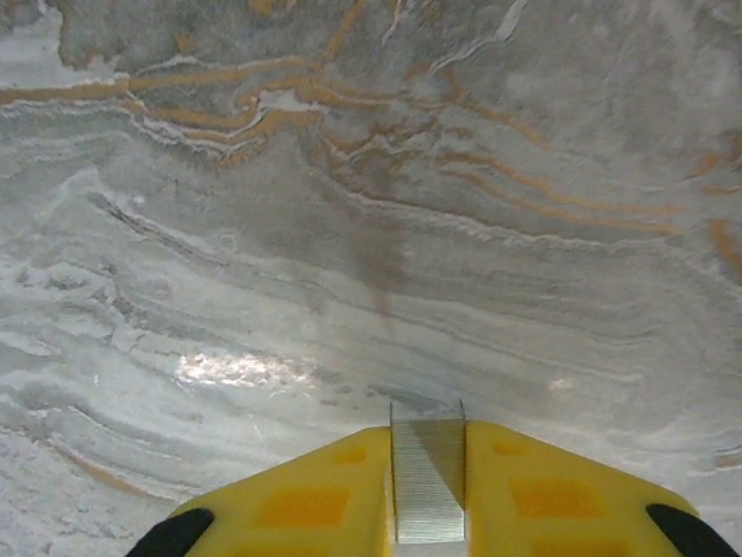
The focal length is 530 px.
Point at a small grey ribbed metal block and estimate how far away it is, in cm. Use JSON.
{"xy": [429, 447], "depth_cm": 8.7}
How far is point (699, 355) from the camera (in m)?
0.100
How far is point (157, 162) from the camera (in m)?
0.091
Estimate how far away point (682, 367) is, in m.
0.100
